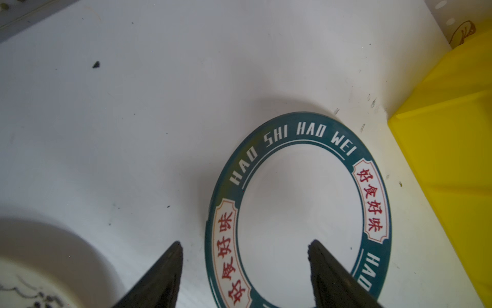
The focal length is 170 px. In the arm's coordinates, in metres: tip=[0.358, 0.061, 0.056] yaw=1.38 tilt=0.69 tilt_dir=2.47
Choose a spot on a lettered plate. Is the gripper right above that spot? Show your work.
Lettered plate: at (298, 208)
Where the gripper would land: (227, 231)
Gap right in the picture ~ 0.066 m
Gap up in the picture ~ 0.010 m
Picture right, in the arm's axes = (cos(yaw), sin(yaw)) = (cos(1.38), sin(1.38)) = (0.190, 0.982)
Picture up, in the arm's axes = (-sin(yaw), cos(yaw)) = (-0.982, 0.190)
Move = gap right * picture right + gap up * picture up = 0.066 * (0.190, 0.982) + 0.010 * (-0.982, 0.190) = (0.003, 0.067) m
New position = tip + move = (0.358, 0.061) + (0.003, 0.067) = (0.361, 0.128) m
Distance to move = sqrt(0.003**2 + 0.067**2) = 0.067 m
Lined up (within 0.02 m)? 0.067 >= 0.02, so no
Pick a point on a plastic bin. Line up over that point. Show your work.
Plastic bin: at (447, 159)
Where the gripper would land: (227, 231)
Gap right in the picture ~ 0.228 m
Gap up in the picture ~ 0.050 m
Picture right, in the arm's axes = (cos(yaw), sin(yaw)) = (cos(1.38), sin(1.38)) = (0.190, 0.982)
Picture up, in the arm's axes = (-sin(yaw), cos(yaw)) = (-0.982, 0.190)
Move = gap right * picture right + gap up * picture up = 0.228 * (0.190, 0.982) + 0.050 * (-0.982, 0.190) = (-0.006, 0.233) m
New position = tip + move = (0.358, 0.061) + (-0.006, 0.233) = (0.352, 0.294) m
Distance to move = sqrt((-0.006)**2 + 0.233**2) = 0.233 m
Already lined up (within 0.02 m)? 0.233 >= 0.02, so no
